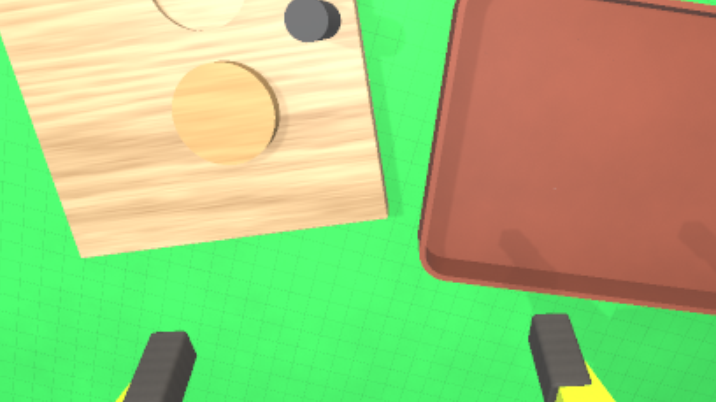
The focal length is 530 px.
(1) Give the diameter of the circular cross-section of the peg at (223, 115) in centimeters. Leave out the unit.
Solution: 5.4
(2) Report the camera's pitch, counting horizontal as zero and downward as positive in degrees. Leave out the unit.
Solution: 71
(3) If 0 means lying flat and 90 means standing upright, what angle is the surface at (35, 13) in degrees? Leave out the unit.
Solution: 0
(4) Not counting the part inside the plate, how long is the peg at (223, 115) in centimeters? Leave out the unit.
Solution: 1.1
